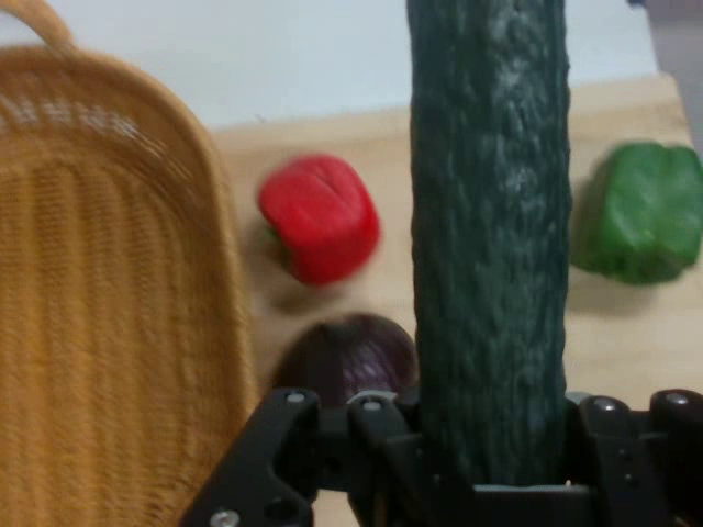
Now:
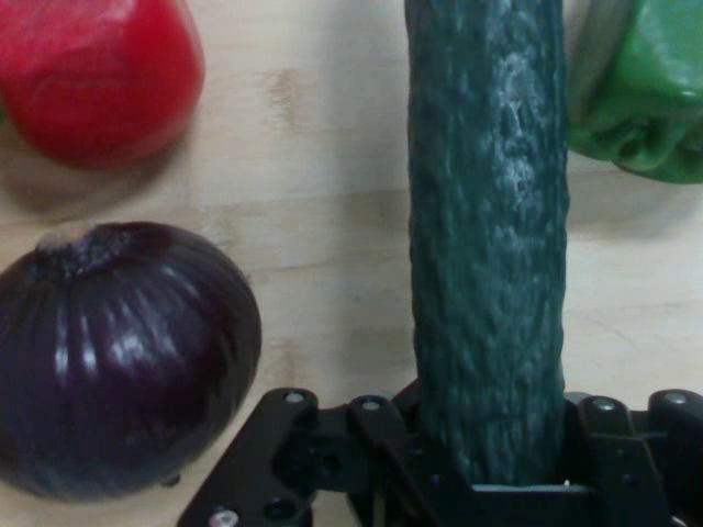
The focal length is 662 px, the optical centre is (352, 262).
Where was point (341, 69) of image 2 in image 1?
hidden
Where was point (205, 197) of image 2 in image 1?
[374, 298]
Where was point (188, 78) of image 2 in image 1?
[376, 239]
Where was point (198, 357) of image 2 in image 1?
[400, 375]
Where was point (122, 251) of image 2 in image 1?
[360, 326]
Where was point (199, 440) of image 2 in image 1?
hidden
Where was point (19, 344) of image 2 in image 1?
[325, 367]
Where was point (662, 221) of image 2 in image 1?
[633, 307]
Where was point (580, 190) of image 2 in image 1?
[584, 290]
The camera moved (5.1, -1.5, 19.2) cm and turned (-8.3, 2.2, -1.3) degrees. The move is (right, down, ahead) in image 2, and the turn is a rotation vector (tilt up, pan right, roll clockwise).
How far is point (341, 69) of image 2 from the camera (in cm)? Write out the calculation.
Same point in image 1: hidden, so can't triangulate
Estimated depth ≈ 24.6 cm
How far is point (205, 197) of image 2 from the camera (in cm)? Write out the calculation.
Same point in image 1: (374, 298)
Lens distortion: small
Corrected for the turn = (374, 298) rotated by (8.3, -2.2, 1.3) degrees = (349, 202)
Disparity in x = 349 - 205 = 144 px
Pixels from centre = 349 - 352 = -3 px
Depth = (focal length × move right - pixels from centre × move ahead) / disparity = (662 × 5.1 - (-3) × 19.2) / 144 = (3376.2 - (-57.6)) / 144 = 3433.8 / 144 = 23.8 cm
